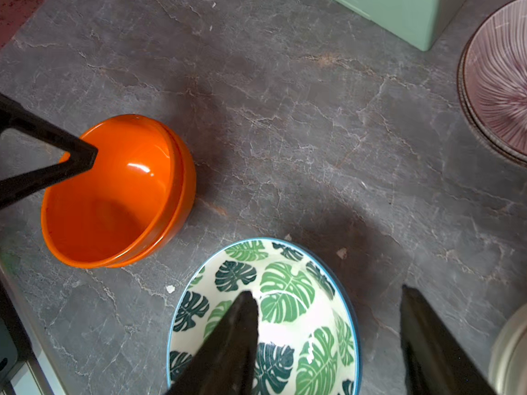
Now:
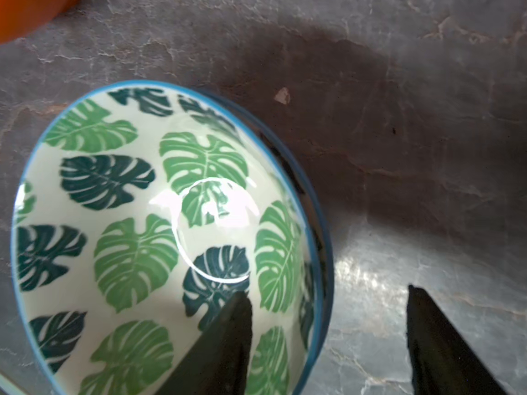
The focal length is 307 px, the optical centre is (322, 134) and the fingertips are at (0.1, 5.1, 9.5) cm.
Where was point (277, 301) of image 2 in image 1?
out of view
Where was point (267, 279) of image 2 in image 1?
[303, 377]
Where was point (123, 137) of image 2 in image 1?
[258, 257]
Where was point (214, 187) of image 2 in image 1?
[287, 299]
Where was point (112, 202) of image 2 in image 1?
[228, 288]
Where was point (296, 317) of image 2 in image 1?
out of view
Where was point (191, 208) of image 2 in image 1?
[267, 308]
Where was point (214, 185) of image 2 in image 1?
[288, 297]
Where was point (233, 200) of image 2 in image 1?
[297, 313]
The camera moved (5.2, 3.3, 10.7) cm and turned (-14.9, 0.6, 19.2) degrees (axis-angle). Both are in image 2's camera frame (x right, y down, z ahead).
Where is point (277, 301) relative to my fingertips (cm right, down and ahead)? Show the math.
Match in image 1: out of view, so can't triangulate
Depth by eye ~ 13.1 cm
Right of the camera ~ -1.9 cm
Down from the camera ~ 6.7 cm
Offset = (right, down, depth) - fingertips = (-1.9, 6.7, 13.1) - (0.1, 5.1, 9.5) = (-2.0, 1.6, 3.6) cm
Between the fingers? no
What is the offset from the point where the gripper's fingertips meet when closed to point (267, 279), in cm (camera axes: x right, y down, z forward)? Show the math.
Match in image 1: (303, 377)
Lens distortion: small, but non-square pixels can throw off triangulation
Depth by eye ~ 13.9 cm
Right of the camera ~ -2.5 cm
Down from the camera ~ 6.2 cm
Offset = (right, down, depth) - fingertips = (-2.5, 6.2, 13.9) - (0.1, 5.1, 9.5) = (-2.6, 1.1, 4.4) cm
Between the fingers? no
